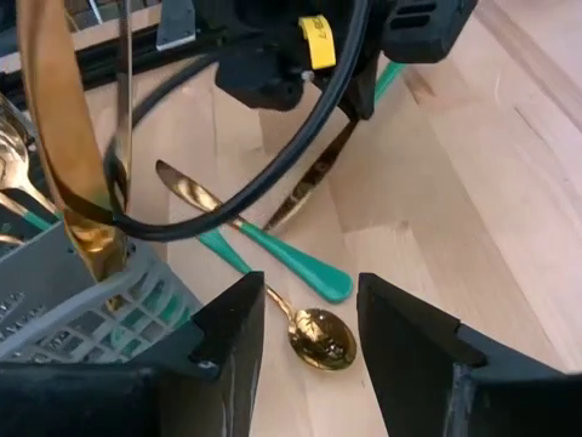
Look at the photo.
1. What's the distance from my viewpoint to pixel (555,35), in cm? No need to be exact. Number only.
37
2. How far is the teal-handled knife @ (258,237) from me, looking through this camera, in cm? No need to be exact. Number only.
30
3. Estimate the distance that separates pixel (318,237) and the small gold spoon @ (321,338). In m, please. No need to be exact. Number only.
0.08
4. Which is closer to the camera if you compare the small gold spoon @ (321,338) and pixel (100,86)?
small gold spoon @ (321,338)
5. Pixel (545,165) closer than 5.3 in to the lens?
no
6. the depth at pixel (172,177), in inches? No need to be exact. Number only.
14
